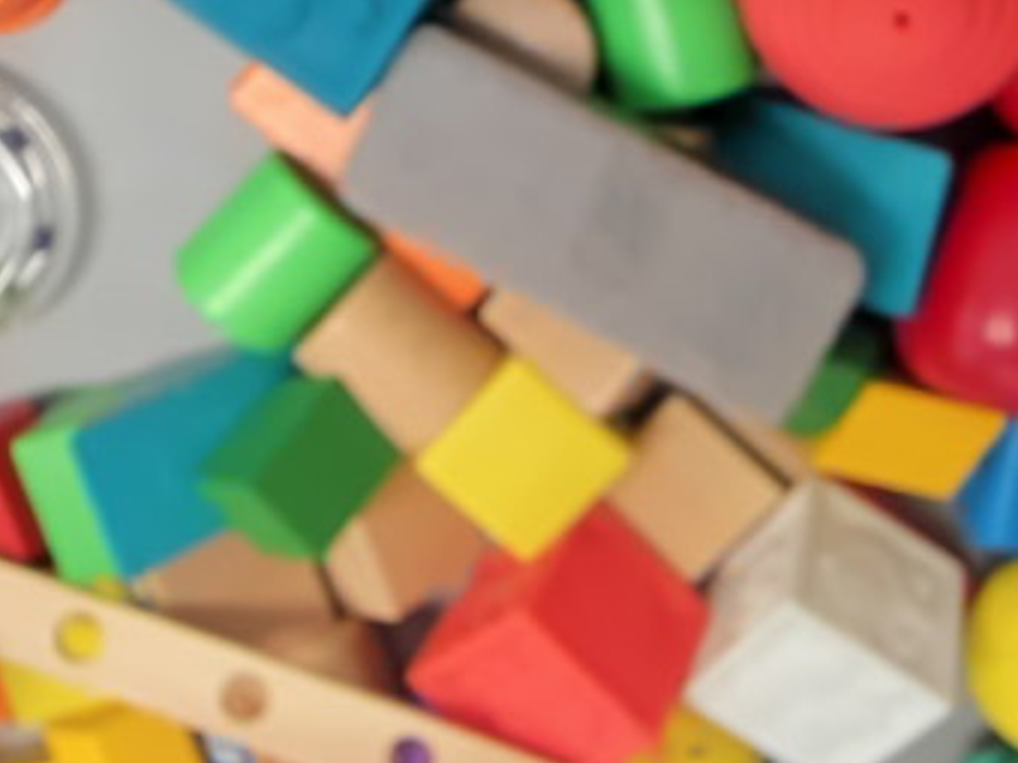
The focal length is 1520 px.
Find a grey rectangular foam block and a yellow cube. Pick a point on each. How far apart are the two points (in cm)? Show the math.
Grey rectangular foam block: at (608, 220), depth ≈ 37.4 cm
Yellow cube: at (524, 455), depth ≈ 42.5 cm
Offset in the image plane ≈ 6.7 cm
Depth offset = 42.5 − 37.4 = 5.1 cm
Total distance = √(offset in the image plane² + depth offset²) = √(6.7² + 5.1²) = 8.4 cm
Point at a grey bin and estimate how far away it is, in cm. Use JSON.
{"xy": [142, 145], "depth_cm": 44.6}
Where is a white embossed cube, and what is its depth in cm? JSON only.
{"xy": [827, 635], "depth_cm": 40.7}
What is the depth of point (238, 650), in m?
0.431
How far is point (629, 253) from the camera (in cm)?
37.6
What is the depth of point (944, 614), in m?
0.433
